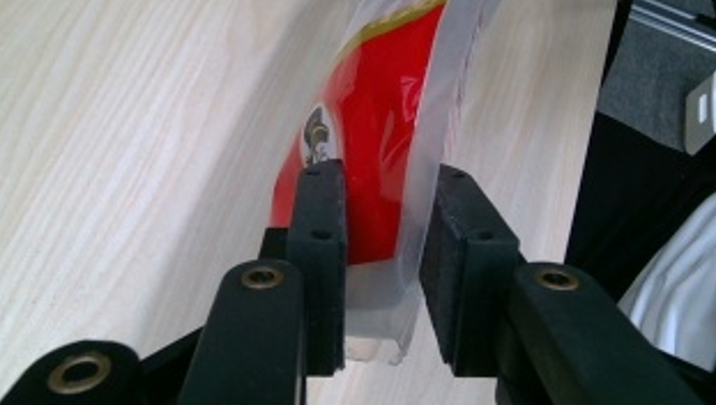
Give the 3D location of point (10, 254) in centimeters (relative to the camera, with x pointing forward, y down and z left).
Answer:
(28.1, 3.0, 20.0)

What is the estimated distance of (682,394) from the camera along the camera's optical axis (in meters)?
0.055

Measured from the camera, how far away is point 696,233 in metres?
0.386

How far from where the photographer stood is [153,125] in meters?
0.320

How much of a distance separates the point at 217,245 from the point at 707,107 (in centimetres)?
117.8

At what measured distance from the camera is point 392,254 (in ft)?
0.342

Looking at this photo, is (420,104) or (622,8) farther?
(622,8)

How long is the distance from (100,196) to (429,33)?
0.262m

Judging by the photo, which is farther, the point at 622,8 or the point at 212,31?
the point at 622,8

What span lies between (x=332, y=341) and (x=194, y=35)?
315 mm

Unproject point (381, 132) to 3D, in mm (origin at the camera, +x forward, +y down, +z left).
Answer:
(110, -15, -5)

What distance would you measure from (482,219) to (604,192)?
38.5 cm

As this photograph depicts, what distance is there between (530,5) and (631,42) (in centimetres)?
98.8

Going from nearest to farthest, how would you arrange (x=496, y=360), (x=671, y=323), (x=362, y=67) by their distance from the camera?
(x=496, y=360), (x=362, y=67), (x=671, y=323)

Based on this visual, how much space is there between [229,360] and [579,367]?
0.042m

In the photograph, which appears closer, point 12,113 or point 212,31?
point 12,113

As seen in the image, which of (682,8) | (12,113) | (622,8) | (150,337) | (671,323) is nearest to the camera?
(150,337)

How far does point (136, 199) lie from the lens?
0.302 metres

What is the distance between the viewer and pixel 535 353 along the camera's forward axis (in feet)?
0.227

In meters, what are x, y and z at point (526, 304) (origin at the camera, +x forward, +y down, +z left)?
(0.073, 0.015, -0.024)

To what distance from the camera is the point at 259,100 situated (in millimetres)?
336

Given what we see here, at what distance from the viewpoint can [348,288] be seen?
0.363ft

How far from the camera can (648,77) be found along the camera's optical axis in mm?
1176
